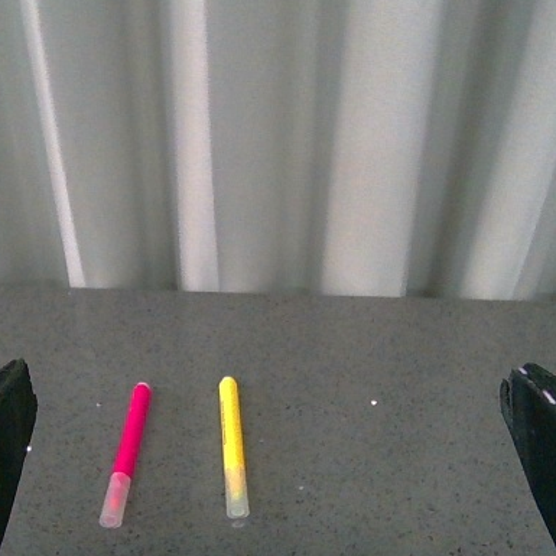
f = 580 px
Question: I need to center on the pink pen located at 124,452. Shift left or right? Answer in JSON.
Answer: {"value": "left"}

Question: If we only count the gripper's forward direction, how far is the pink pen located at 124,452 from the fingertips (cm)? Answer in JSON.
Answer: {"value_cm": 22.8}

